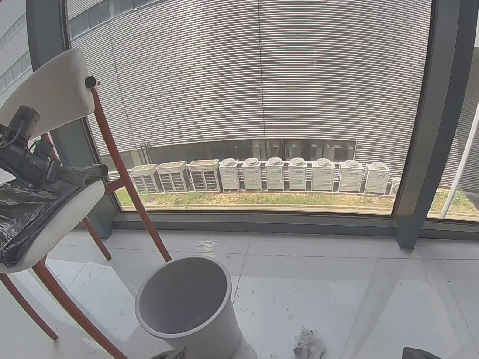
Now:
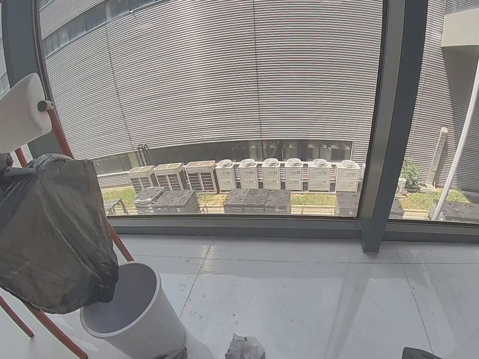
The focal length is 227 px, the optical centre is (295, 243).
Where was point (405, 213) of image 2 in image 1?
[433, 212]
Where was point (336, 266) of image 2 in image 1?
[375, 260]
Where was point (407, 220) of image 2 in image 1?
[435, 218]
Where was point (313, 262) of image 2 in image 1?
[353, 256]
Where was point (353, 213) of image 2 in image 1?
[385, 210]
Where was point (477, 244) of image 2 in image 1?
out of view
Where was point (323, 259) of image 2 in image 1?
[361, 254]
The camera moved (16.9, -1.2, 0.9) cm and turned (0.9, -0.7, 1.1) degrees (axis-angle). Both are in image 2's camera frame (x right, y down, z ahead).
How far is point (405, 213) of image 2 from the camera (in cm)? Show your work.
Same point in image 1: (433, 212)
Lens distortion: too large to triangulate
Depth by eye: about 94.1 cm
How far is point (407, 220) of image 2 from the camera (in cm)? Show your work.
Same point in image 1: (435, 218)
Lens distortion: too large to triangulate
Depth by eye: about 96.2 cm
